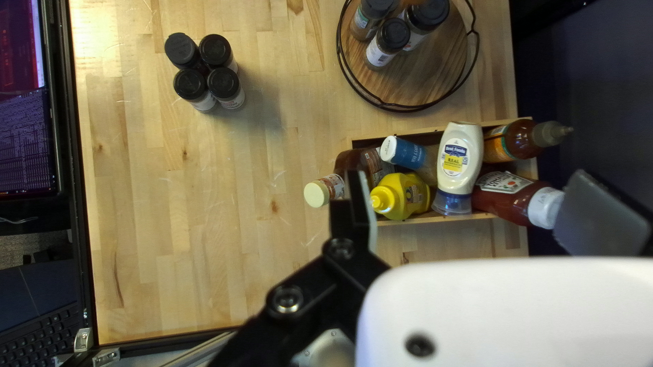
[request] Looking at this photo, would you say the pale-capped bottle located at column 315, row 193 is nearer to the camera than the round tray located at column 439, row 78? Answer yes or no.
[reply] yes
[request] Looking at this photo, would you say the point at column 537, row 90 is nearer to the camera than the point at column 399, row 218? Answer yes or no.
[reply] no
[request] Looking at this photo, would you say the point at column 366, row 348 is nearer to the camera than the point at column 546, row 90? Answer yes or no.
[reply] yes
